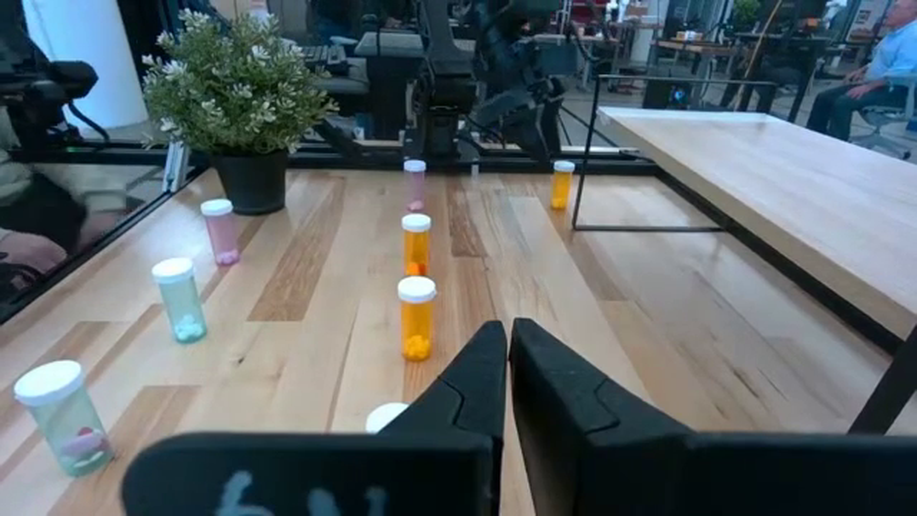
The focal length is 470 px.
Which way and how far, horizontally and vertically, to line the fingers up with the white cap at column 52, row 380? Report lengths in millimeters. Roughly 220 millimetres to the left and 82 millimetres down.
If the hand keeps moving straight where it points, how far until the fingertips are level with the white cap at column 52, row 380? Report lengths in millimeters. About 100 millimetres.
